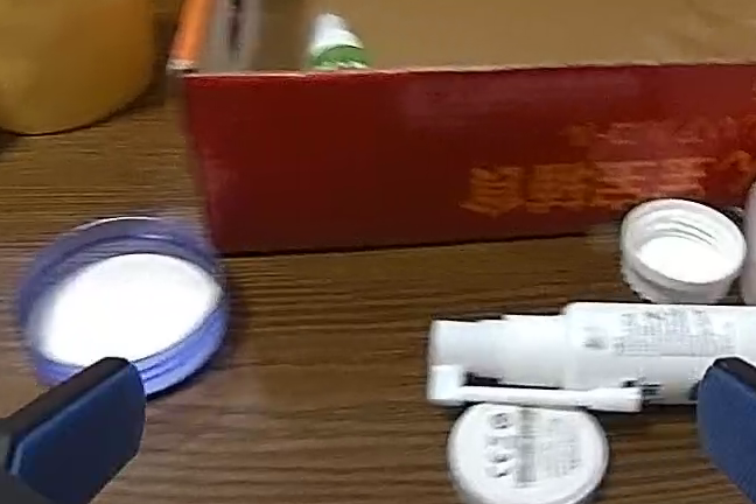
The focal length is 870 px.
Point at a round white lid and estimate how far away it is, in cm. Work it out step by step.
Pixel: (527, 464)
Edges: (445, 458), (606, 475)
Span in pixels = √((606 - 445)² + (475 - 458)²) = 162 px
Real span ≈ 4.2 cm
Distance from the camera = focal length · real span / span in pixels = 870 · 4.2 / 162 = 22.6 cm
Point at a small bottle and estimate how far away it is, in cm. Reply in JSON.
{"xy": [337, 44], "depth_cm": 35.4}
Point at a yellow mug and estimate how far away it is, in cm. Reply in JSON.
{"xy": [20, 27], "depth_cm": 31.8}
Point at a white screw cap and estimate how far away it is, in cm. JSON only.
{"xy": [681, 249], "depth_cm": 27.3}
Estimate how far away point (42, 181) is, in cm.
32.3
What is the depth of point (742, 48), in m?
0.421
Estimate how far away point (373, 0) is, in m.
0.450
